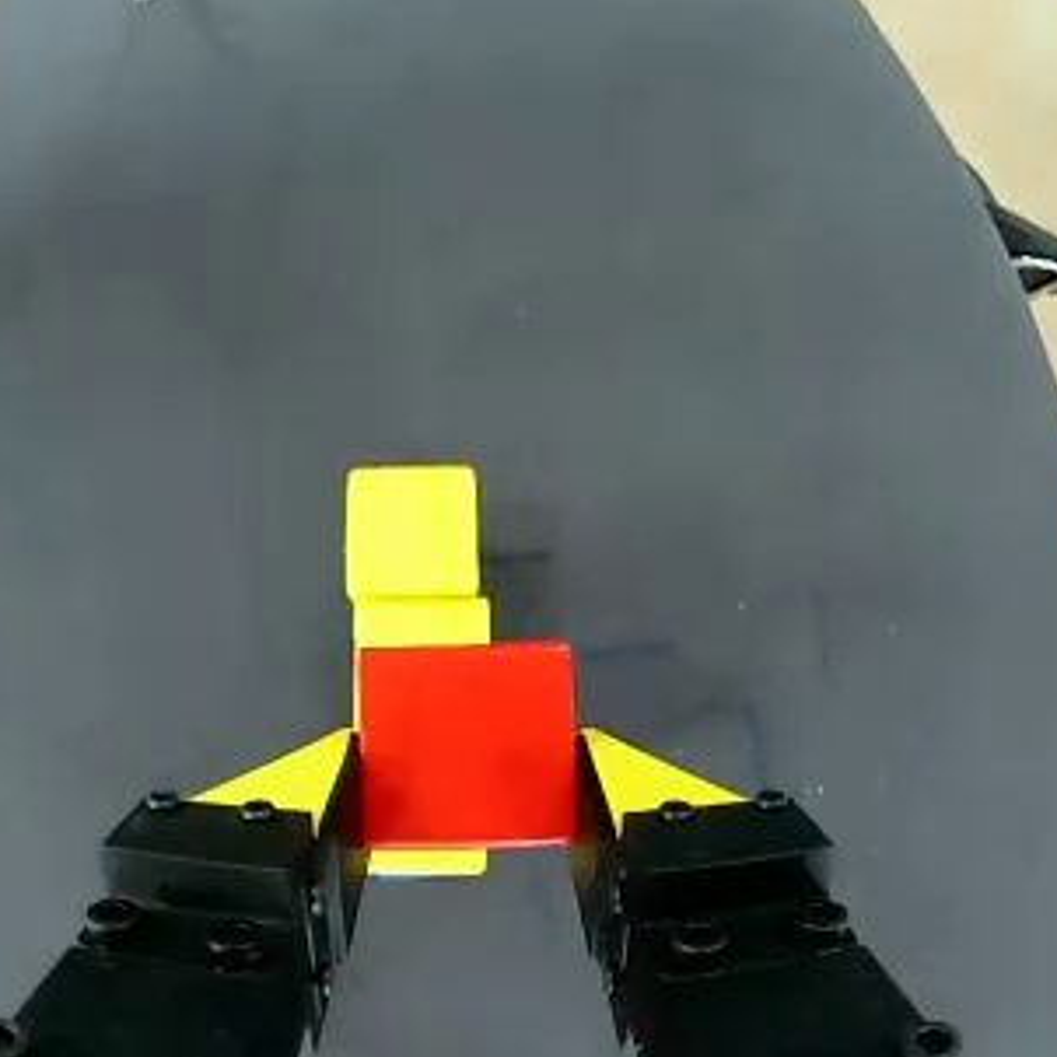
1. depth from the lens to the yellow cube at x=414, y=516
Around 6.6 inches.
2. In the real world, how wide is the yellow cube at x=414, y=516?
Best guess: 1.2 inches.
